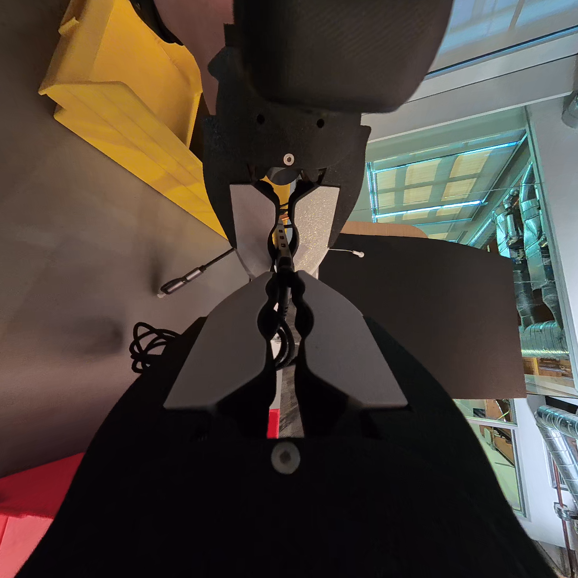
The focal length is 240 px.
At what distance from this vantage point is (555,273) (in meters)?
2.202

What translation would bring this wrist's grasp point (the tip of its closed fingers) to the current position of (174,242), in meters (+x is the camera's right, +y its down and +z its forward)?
(-0.153, -0.056, 0.182)

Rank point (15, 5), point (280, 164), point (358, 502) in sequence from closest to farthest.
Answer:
point (358, 502)
point (280, 164)
point (15, 5)

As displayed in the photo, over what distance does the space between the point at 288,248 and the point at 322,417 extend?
0.357 ft

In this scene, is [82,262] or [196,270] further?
[196,270]

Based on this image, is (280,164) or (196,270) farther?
(196,270)

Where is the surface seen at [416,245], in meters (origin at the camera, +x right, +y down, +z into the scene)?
(0.247, -0.084, 0.468)

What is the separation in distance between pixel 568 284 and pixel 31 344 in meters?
3.244

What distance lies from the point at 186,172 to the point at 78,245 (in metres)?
0.122

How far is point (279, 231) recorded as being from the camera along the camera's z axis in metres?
0.185

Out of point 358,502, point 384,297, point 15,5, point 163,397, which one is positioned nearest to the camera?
point 358,502

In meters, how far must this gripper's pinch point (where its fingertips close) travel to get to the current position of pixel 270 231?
0.034

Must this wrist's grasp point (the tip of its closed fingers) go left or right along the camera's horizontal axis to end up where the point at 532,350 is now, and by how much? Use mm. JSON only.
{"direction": "right", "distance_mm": 3376}

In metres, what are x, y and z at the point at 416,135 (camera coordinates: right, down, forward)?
(1.615, -1.947, 3.072)

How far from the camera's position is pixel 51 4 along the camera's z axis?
8.28 inches

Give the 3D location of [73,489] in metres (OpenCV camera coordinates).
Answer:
(-0.043, 0.041, 0.049)

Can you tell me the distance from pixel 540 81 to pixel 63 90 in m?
3.964

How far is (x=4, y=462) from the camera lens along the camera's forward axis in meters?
0.178

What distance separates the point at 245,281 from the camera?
485mm

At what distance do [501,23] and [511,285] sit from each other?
130.28 inches

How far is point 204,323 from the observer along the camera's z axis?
0.303ft

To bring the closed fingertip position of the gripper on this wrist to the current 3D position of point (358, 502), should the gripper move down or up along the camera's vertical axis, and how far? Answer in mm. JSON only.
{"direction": "down", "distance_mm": 46}

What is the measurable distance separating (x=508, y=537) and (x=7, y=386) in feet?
0.938

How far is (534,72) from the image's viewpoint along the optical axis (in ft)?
7.994

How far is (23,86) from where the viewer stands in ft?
0.633

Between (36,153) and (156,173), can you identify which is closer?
(36,153)

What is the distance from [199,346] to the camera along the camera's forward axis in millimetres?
82
